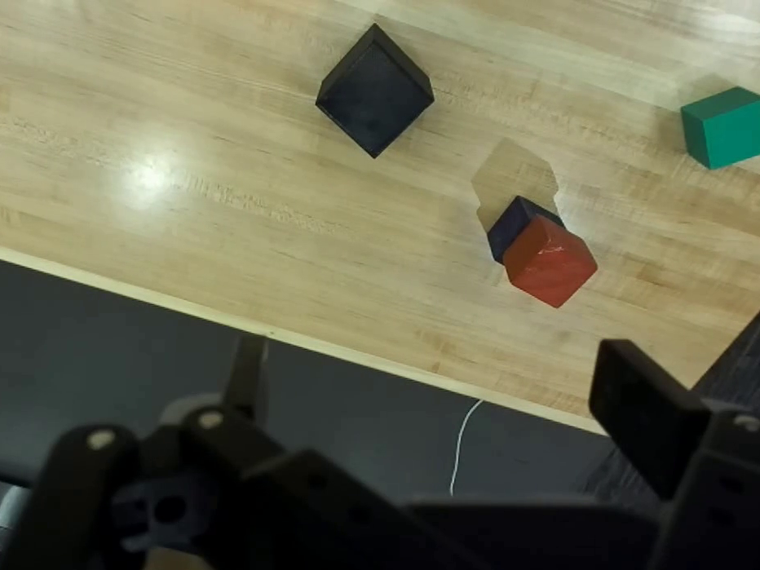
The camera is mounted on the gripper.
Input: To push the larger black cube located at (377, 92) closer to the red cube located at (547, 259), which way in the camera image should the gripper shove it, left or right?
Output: right
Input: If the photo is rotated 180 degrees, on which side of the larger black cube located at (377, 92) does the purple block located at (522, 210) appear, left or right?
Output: left
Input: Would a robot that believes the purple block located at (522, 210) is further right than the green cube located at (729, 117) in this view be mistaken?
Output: yes
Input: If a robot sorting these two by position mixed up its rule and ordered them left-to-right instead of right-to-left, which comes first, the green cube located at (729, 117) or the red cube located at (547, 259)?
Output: the red cube
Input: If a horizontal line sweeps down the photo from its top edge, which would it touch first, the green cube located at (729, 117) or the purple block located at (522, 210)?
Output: the green cube
